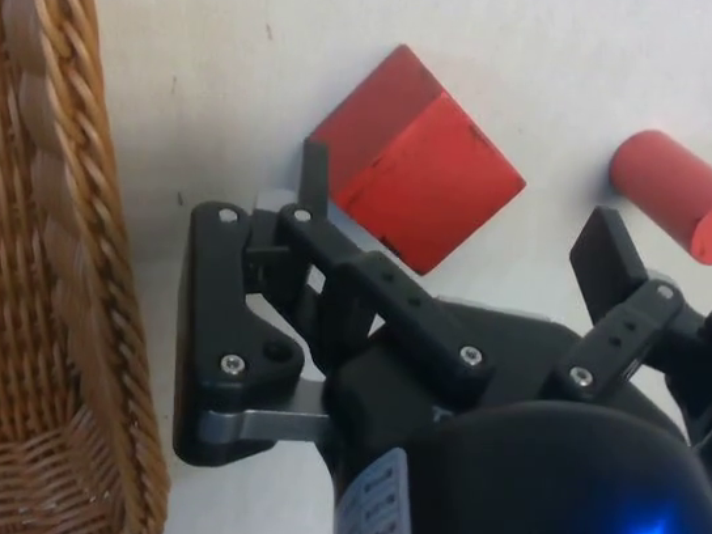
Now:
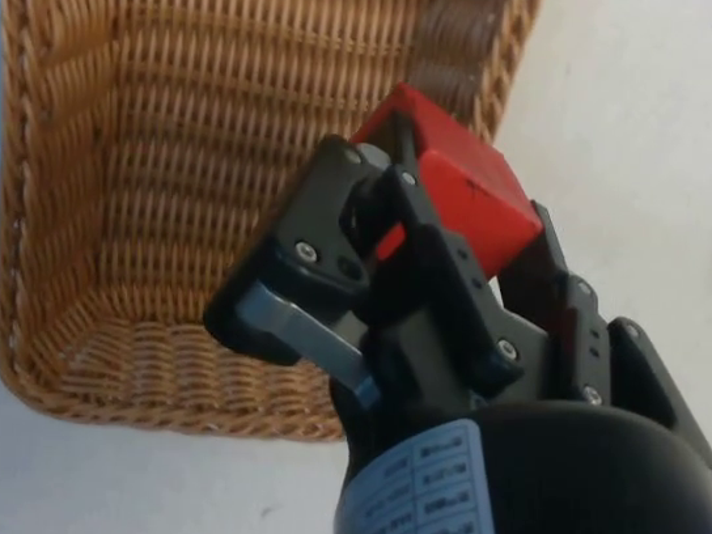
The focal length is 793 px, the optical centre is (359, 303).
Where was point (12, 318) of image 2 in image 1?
out of view
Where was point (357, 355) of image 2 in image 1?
moved
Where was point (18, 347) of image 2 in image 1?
out of view
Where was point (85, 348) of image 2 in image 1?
out of view
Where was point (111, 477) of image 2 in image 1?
out of view
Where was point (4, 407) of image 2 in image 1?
out of view
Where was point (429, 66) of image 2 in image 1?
[24, 77]
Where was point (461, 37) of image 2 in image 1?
[24, 35]
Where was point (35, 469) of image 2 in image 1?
out of view
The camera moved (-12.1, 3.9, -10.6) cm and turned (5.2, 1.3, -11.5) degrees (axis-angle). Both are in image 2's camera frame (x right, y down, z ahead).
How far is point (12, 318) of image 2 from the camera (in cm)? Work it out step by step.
In image 1: out of view, so can't triangulate
Depth ≈ 34.1 cm
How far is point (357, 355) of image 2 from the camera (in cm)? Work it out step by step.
In image 1: it moved, so can't triangulate
Depth ≈ 14.8 cm
